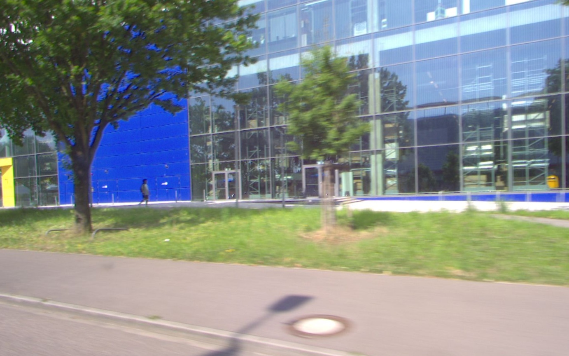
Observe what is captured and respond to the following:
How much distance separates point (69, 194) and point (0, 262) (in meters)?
34.6

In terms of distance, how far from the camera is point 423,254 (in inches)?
302

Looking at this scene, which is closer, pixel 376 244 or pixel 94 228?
pixel 376 244

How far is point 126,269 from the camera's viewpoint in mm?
8281

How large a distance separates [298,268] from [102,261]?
468cm

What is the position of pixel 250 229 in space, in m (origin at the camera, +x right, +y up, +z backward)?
(-0.96, -1.43, -11.75)

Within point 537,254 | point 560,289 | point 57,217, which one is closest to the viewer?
point 560,289

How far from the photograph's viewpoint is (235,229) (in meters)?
11.8

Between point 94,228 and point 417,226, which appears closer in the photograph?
point 417,226

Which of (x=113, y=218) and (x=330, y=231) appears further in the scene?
(x=113, y=218)

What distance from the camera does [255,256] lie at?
336 inches

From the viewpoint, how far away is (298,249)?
28.2ft

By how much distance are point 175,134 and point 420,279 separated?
102ft

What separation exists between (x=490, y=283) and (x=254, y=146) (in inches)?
1471

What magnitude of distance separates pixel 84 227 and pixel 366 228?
34.0ft

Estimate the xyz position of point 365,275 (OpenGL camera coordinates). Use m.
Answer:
(1.40, -1.61, -6.81)

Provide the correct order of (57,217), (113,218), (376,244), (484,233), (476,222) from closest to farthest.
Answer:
(376,244), (484,233), (476,222), (113,218), (57,217)

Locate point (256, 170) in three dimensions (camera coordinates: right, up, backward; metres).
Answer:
(-3.15, 0.83, -47.74)

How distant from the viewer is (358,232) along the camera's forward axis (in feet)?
35.9

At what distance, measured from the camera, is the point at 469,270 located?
651 centimetres

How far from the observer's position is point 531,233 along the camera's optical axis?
9157 mm

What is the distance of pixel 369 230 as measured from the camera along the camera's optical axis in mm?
11236

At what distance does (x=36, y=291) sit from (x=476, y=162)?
75.5 feet
